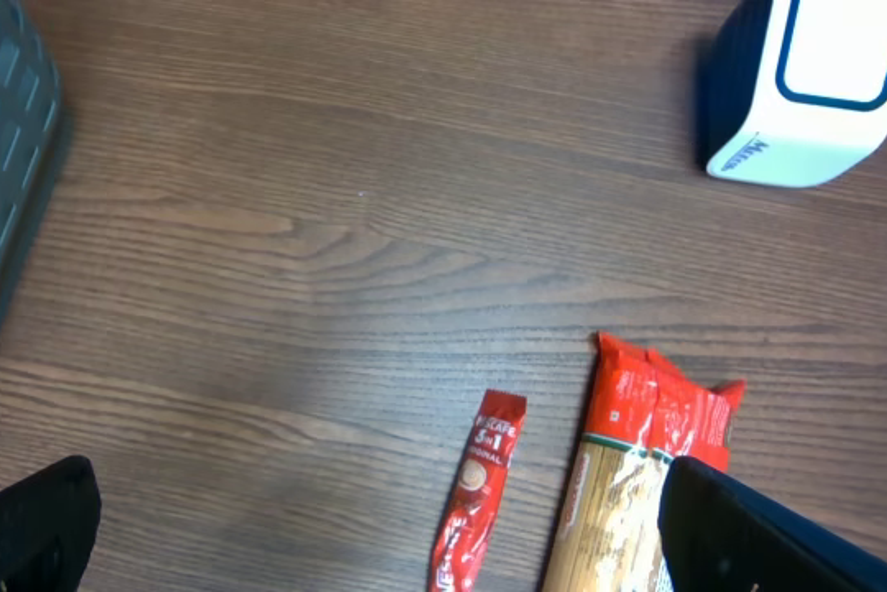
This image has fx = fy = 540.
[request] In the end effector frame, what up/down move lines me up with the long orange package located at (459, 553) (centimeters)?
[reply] down by 19.4 cm
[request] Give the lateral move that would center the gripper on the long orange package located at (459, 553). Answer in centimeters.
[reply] right by 5.0 cm
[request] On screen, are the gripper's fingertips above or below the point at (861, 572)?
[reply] above
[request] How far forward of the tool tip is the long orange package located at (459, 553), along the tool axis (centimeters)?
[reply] 13.9 cm
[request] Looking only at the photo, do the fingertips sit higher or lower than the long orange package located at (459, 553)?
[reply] higher
